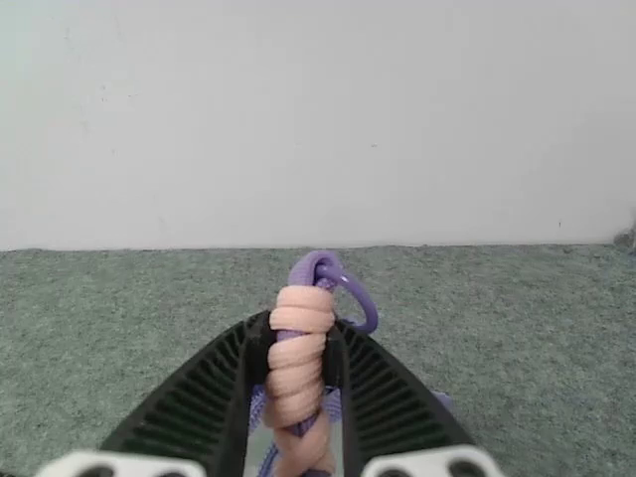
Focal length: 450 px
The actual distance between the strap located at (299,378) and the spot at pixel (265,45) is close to 35.0 centimetres.
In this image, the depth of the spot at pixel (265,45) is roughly 39.4 centimetres.
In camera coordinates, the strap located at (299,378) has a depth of 11.4 centimetres.
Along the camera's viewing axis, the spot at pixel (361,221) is 51.5 centimetres out.
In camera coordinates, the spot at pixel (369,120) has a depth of 43.8 centimetres.
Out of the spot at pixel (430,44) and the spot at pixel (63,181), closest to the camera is the spot at pixel (430,44).
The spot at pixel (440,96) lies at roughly 42.3 centimetres from the camera.
